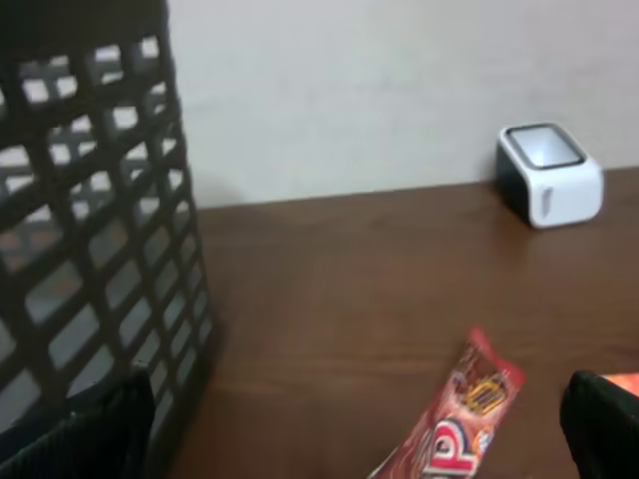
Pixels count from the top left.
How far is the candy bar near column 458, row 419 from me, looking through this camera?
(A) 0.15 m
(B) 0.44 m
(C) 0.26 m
(C) 0.26 m
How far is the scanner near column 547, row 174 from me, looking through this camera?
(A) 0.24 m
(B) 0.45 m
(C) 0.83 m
(B) 0.45 m
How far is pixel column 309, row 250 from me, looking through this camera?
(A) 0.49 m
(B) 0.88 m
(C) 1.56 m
(A) 0.49 m
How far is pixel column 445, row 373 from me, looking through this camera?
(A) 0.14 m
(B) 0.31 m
(B) 0.31 m
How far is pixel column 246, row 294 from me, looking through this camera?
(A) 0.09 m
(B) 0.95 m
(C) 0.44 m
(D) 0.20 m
(C) 0.44 m
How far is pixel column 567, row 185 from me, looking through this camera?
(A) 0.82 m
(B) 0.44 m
(B) 0.44 m
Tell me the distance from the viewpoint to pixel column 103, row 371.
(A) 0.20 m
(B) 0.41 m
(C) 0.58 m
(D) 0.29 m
(A) 0.20 m
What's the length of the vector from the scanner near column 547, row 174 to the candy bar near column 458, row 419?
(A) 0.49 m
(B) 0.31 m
(B) 0.31 m
